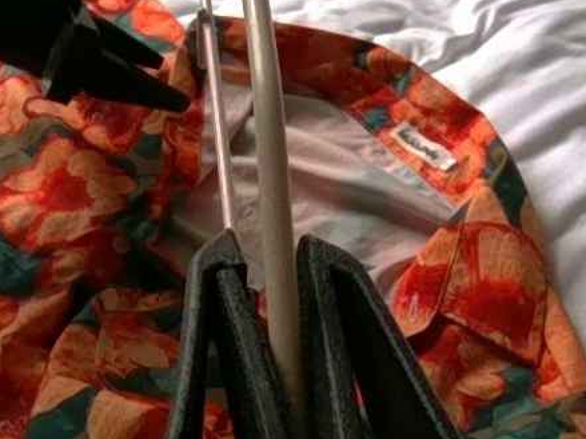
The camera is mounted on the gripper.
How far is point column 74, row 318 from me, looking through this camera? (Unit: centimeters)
49.4 cm
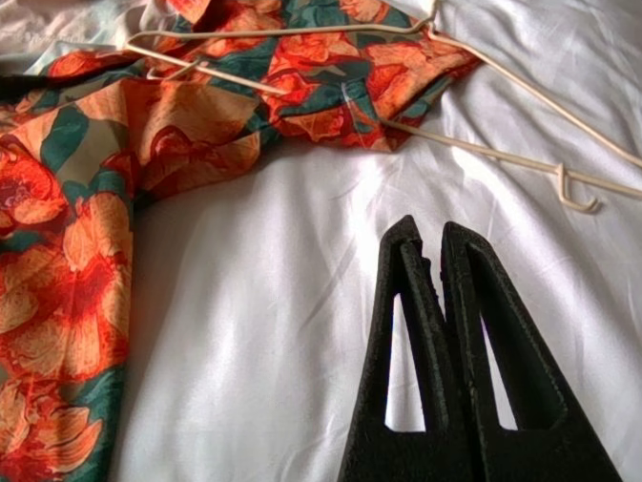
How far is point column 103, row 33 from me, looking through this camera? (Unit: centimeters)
52.5 cm
